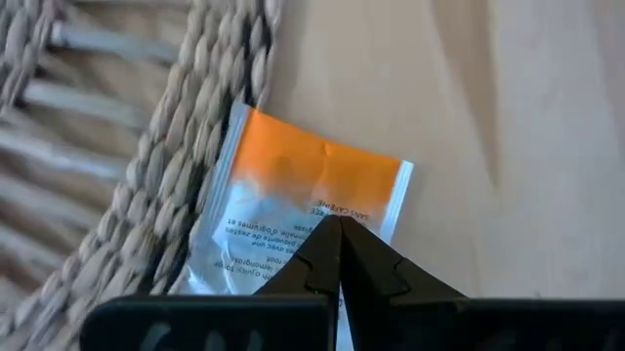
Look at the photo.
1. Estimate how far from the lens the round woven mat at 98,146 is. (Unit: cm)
About 9.6 cm
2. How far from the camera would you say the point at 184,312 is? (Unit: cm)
About 3.5 cm
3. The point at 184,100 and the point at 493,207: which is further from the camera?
The point at 493,207
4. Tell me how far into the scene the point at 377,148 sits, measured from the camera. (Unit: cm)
About 11.8 cm
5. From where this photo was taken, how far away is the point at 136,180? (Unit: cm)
About 9.5 cm
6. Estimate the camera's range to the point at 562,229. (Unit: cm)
About 13.7 cm
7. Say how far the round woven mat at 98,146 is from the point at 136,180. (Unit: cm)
About 1.6 cm
